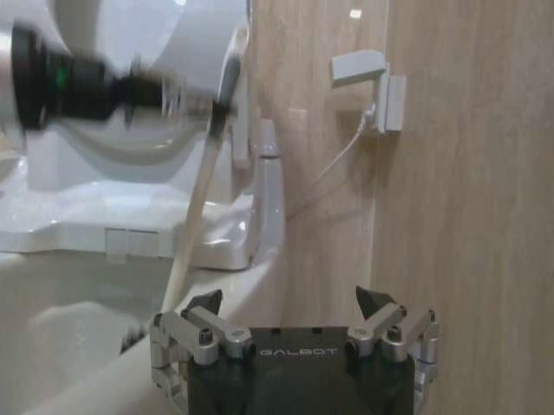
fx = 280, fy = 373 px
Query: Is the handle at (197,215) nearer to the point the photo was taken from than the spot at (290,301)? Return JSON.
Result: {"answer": true}
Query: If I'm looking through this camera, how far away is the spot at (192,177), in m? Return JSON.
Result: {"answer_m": 0.420}
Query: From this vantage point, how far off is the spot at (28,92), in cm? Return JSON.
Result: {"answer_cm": 22.8}
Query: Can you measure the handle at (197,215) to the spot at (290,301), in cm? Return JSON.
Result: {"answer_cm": 51.6}
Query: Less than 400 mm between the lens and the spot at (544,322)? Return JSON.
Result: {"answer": true}
